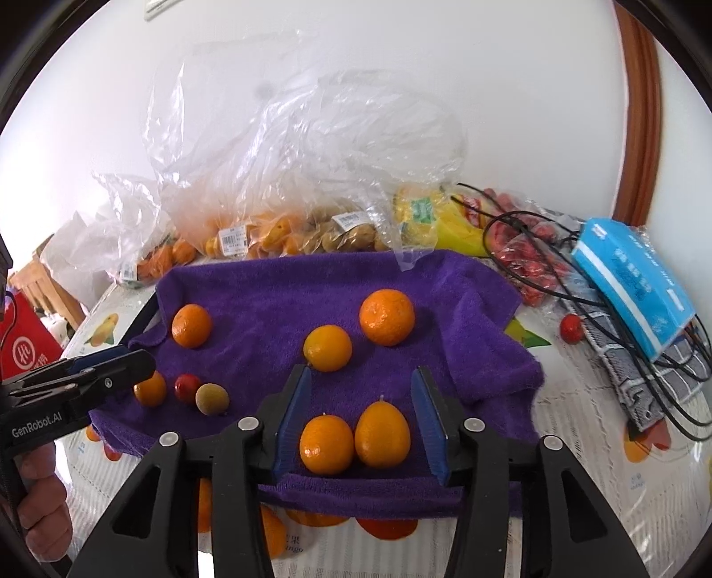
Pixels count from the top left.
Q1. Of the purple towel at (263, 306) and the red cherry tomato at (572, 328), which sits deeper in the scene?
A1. Probably the purple towel.

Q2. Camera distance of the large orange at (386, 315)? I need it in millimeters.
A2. I'd say 196 millimeters.

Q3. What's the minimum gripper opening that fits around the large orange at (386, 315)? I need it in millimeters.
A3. Around 42 millimeters across.

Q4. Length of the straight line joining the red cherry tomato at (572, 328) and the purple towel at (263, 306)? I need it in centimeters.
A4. ~29.6 centimeters

